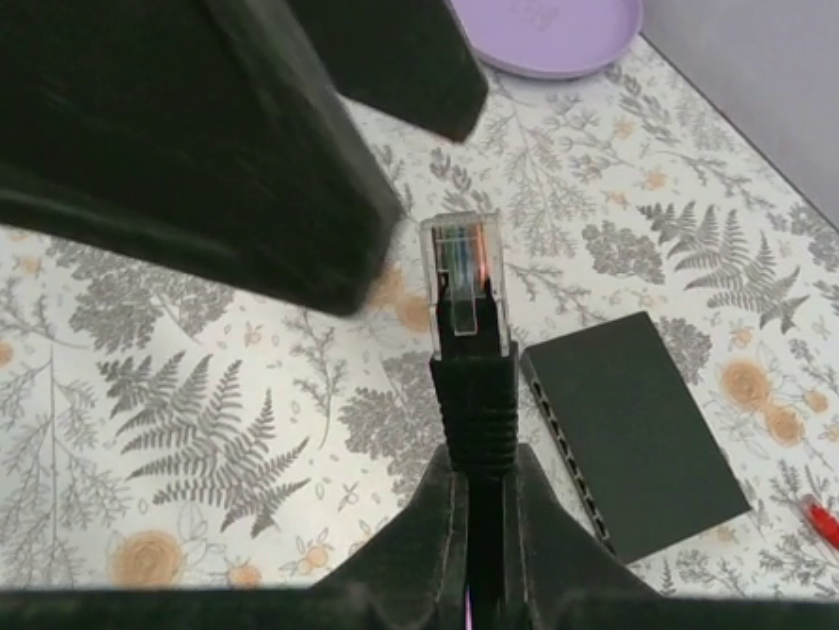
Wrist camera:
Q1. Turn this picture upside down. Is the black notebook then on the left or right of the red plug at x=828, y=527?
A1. Right

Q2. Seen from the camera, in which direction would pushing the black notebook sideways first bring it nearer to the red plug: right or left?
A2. Right

